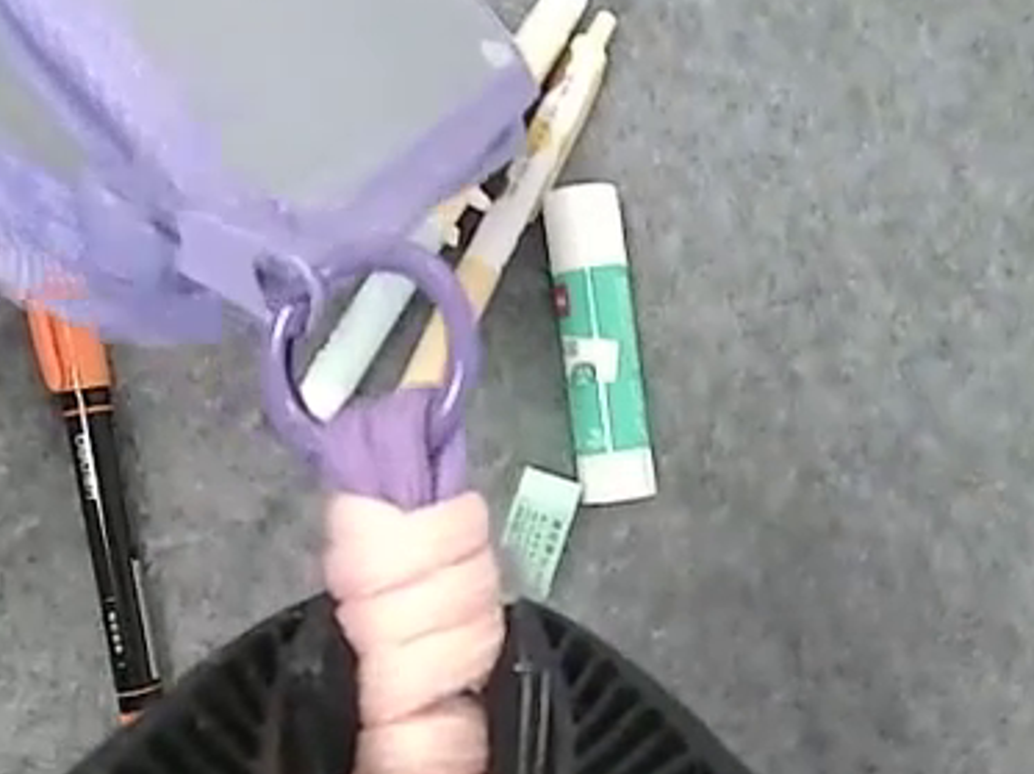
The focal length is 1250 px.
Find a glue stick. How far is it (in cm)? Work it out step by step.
Pixel: (583, 217)
Edges: (579, 184), (618, 500)
Apparent size = sqrt((618 - 579)^2 + (500 - 184)^2) = 318 px
Actual size ≈ 8.2 cm
Distance = focal length * actual size / apparent size = 1250 * 8.2 / 318 = 32.2 cm
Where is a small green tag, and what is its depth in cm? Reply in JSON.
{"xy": [547, 500], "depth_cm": 32.0}
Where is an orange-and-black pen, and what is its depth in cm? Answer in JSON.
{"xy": [73, 356], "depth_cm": 28.0}
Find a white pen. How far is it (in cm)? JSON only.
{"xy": [356, 342], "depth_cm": 30.5}
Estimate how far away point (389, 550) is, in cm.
12.7
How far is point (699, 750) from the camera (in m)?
0.106
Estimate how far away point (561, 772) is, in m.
0.108
